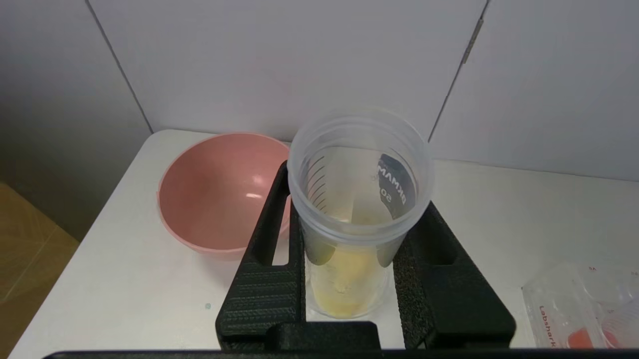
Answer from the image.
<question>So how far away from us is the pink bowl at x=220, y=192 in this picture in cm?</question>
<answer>39.2</answer>
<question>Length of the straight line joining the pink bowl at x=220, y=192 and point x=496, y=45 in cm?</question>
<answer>34.2</answer>
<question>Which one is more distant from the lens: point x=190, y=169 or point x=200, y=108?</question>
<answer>point x=200, y=108</answer>
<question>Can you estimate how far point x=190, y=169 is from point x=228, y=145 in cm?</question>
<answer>5.0</answer>
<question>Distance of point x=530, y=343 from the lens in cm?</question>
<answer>31.8</answer>
